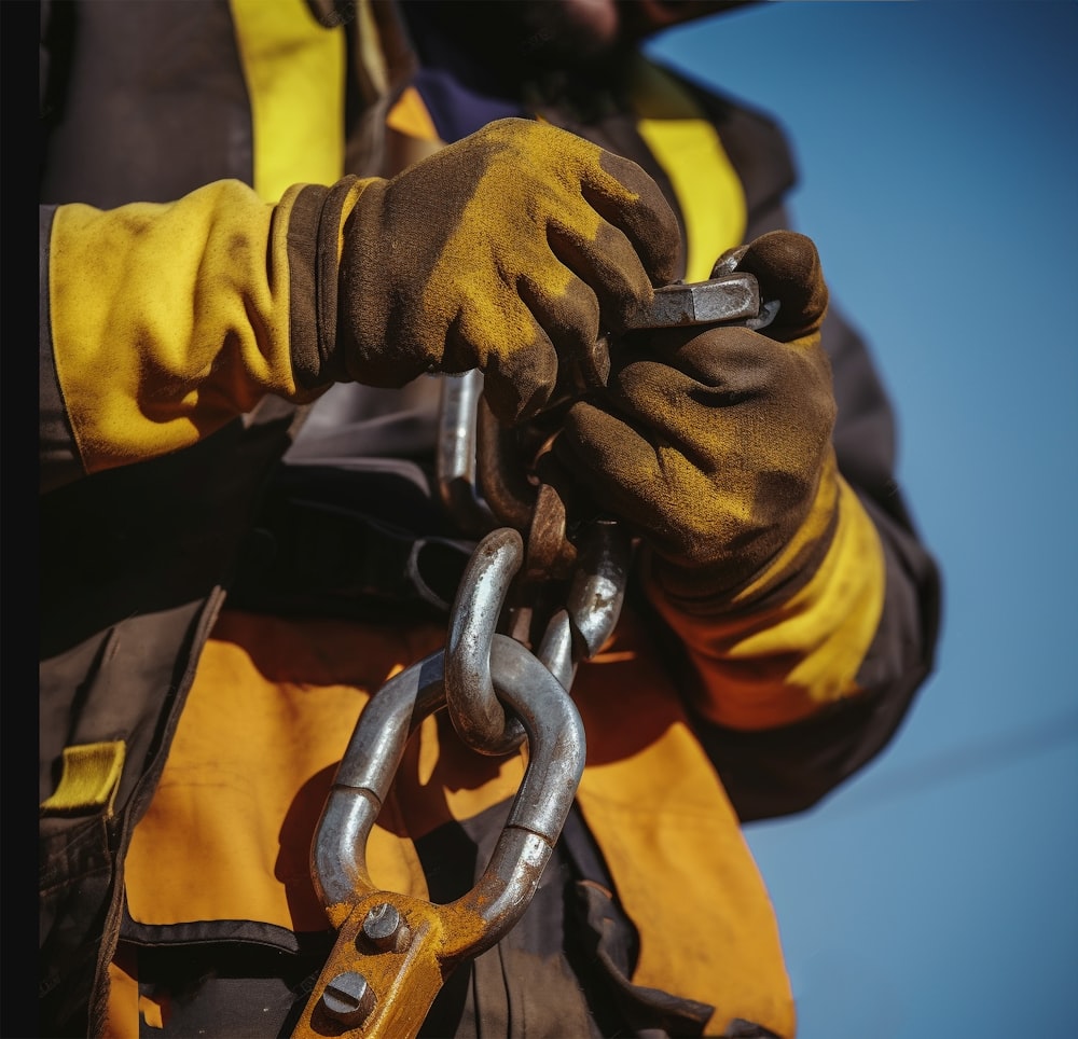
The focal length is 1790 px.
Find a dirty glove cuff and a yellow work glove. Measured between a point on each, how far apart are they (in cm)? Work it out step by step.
Dirty glove cuff: pixel (317, 276), depth ~ 84.8 cm
Yellow work glove: pixel (479, 264), depth ~ 81.1 cm
Offset across the image ~ 7.8 cm
Depth offset = 84.8 - 81.1 = 3.7 cm
Straight-line distance = sqrt(offset across the image**2 + depth offset**2) = sqrt(7.8**2 + 3.7**2) = 8.6 cm
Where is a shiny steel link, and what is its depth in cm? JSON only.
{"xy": [478, 643], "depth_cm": 81.6}
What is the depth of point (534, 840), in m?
0.80
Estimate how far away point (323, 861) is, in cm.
80.8
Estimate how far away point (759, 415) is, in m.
0.87
